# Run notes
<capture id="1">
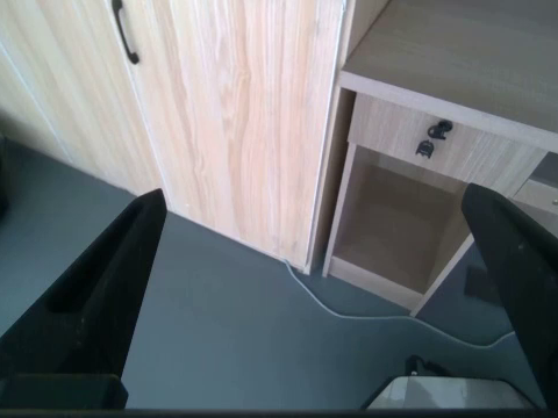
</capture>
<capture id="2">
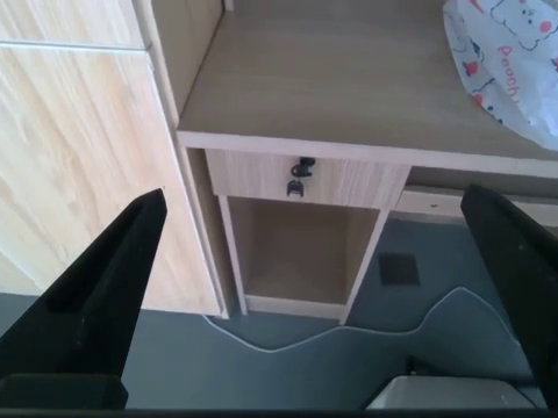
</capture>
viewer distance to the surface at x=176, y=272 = 81.5 centimetres
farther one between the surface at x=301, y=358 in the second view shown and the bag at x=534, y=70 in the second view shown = the surface at x=301, y=358 in the second view shown
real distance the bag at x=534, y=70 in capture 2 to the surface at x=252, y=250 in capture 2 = 73.2 centimetres
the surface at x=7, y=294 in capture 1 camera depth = 109.6 centimetres
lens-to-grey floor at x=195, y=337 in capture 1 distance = 103.8 centimetres
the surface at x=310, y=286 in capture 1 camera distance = 114.1 centimetres
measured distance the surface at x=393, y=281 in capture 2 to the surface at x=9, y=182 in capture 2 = 98.2 centimetres
